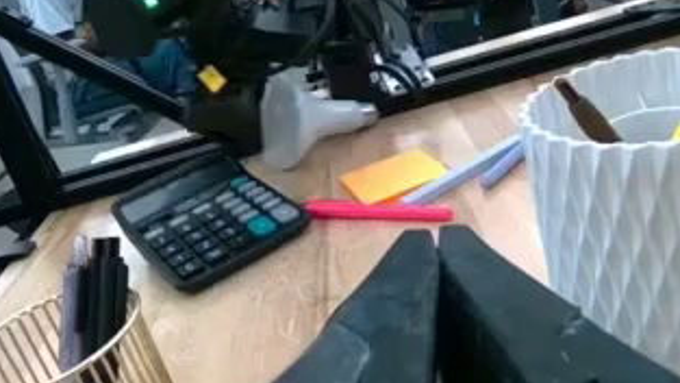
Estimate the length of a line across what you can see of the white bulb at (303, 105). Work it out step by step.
True span ≈ 7.8 cm
Opposite edges: (284, 71), (321, 138)
Apparent span = √((321 − 284)² + (138 − 71)²) = 77 px
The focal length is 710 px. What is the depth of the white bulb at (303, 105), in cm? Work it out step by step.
Depth = focal length × true span ÷ apparent span = 710 × 7.8 ÷ 77 = 71.9 cm
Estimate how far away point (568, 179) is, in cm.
28.3
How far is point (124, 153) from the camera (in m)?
0.826
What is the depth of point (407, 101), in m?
0.751
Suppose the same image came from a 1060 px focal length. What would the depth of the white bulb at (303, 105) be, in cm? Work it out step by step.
Depth = focal length × true span ÷ apparent span = 1060 × 7.8 ÷ 77 = 107.4 cm
